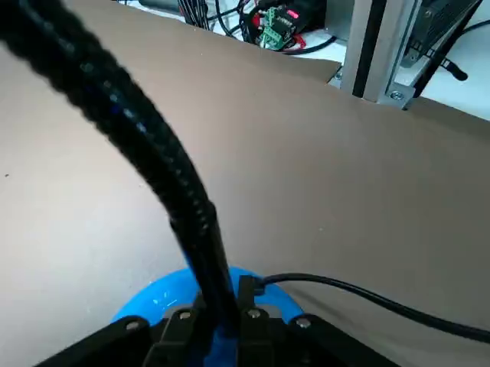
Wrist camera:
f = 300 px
<question>left/right + up/down from the gripper axis to the black gooseneck located at (152, 152)
Round it.</question>
<answer>left by 0 in; up by 3 in</answer>
<question>How much left-right adjustment before the fingers are lined up with the aluminium frame post located at (374, 47)? Round it.</question>
<answer>right by 4 in</answer>
<question>Range to the aluminium frame post located at (374, 47)? Round it.</question>
<answer>around 9 in</answer>
